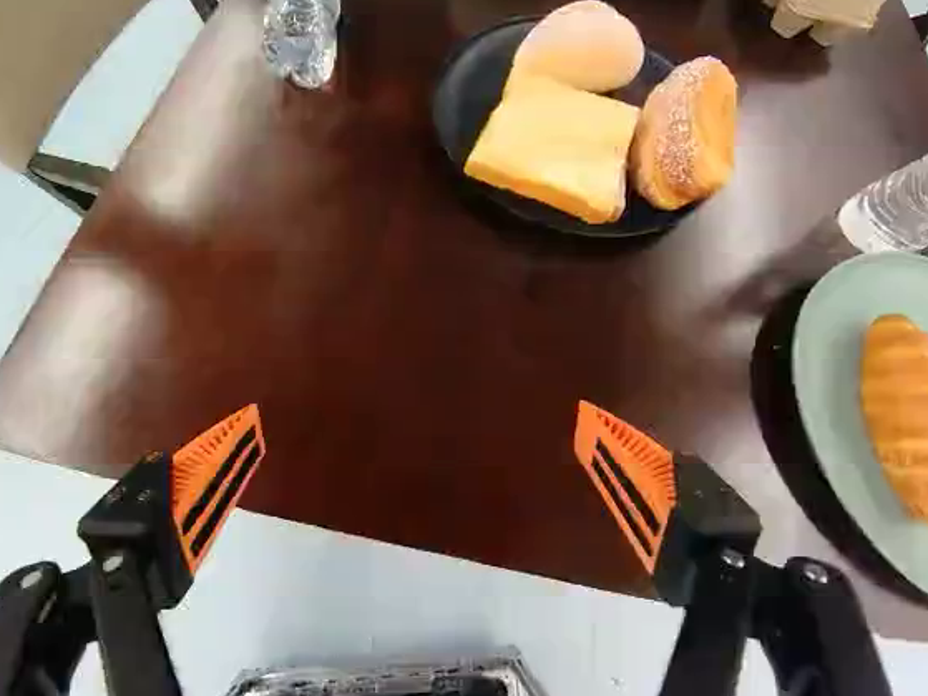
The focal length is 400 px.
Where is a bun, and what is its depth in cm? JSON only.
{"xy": [684, 138], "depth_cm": 28.2}
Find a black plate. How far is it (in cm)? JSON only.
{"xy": [470, 87], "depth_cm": 35.9}
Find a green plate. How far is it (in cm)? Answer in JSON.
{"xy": [827, 371], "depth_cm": 26.8}
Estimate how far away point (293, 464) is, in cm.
24.5
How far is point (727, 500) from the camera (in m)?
0.111
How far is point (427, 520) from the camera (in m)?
0.237
